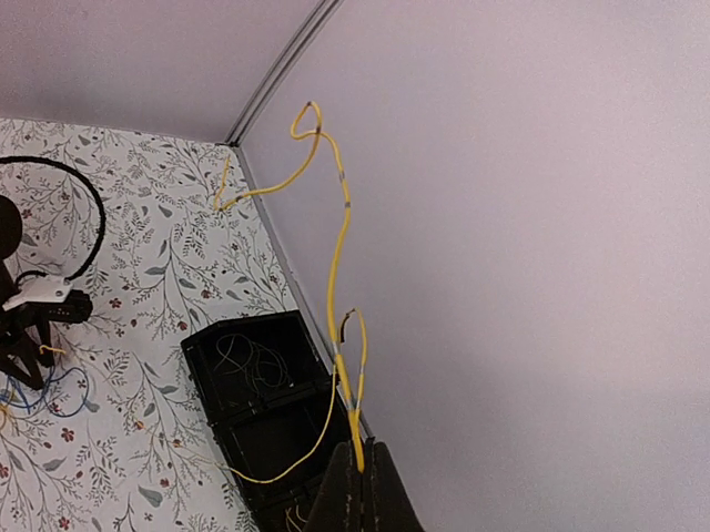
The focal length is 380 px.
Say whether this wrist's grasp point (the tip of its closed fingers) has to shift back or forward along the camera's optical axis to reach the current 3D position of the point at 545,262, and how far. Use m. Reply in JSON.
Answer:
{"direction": "forward", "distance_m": 0.337}

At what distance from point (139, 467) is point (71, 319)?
19.5 centimetres

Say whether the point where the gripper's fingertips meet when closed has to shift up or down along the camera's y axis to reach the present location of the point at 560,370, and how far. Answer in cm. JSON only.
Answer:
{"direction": "down", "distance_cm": 8.2}

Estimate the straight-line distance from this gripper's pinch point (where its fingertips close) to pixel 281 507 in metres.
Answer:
0.383

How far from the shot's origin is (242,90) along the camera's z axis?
0.777 meters

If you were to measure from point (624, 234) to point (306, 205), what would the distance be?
0.548 meters

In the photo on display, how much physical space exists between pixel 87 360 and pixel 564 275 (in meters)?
0.604

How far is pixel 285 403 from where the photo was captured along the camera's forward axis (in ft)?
1.495

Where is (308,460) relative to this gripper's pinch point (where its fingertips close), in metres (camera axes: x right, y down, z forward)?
(-0.071, 0.239, 0.411)

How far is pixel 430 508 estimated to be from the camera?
0.538 meters

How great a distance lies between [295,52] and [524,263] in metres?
0.638

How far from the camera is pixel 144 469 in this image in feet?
1.166

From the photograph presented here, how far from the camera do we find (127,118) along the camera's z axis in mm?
676

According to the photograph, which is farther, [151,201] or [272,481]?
[151,201]

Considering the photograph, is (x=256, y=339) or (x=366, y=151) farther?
(x=366, y=151)

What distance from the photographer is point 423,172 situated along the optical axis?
548mm

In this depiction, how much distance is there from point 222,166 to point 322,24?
1.233ft

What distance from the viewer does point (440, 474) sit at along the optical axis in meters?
0.528

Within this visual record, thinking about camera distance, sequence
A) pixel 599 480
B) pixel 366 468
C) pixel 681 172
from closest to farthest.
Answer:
1. pixel 366 468
2. pixel 681 172
3. pixel 599 480

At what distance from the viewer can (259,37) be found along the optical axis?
0.674 metres

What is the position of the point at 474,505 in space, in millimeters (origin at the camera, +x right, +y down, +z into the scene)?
(183, 377, 485)

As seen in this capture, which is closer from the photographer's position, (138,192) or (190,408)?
(190,408)

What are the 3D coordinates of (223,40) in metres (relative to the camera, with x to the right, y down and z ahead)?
(-0.269, -0.451, 0.641)

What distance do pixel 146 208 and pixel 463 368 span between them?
1.874 feet

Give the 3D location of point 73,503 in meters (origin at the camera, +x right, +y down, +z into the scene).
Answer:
(-0.309, 0.263, 0.274)

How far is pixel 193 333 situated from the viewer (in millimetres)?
514

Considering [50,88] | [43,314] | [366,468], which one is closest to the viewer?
[366,468]
